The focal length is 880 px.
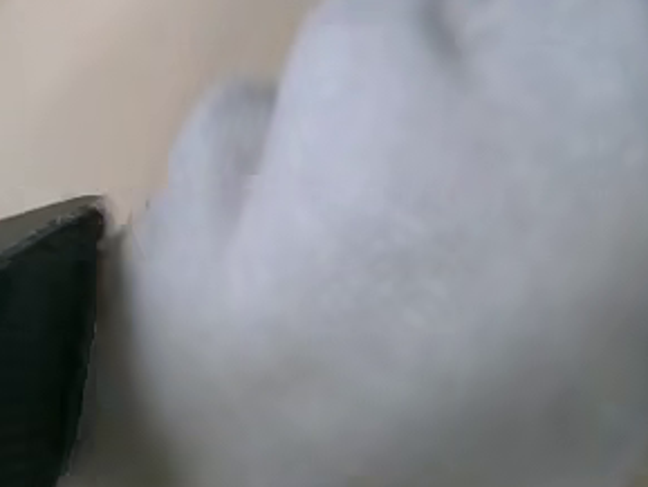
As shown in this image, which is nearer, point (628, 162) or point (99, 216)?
point (628, 162)

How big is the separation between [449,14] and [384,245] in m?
0.022

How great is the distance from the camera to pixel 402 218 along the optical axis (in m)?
0.071

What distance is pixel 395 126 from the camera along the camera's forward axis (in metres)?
0.072

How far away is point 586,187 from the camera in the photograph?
7.0 centimetres

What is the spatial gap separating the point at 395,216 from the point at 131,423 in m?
0.035

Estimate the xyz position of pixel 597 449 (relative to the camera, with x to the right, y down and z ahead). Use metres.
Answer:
(0.024, 0.018, 0.079)

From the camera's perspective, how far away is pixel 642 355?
7.5 cm

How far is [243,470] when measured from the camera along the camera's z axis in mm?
80

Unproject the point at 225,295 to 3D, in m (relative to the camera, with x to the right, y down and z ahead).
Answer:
(-0.009, 0.004, 0.078)

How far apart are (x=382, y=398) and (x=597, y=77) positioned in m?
0.031

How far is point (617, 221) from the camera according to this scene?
70 mm

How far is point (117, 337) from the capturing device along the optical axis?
3.46 inches

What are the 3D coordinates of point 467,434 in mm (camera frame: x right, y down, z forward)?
(12, 15, 74)

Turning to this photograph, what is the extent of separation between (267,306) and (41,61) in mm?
115

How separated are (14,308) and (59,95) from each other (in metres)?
0.102

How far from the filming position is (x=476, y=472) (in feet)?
0.252

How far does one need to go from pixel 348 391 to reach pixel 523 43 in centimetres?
3.3

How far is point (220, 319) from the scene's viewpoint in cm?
7.8
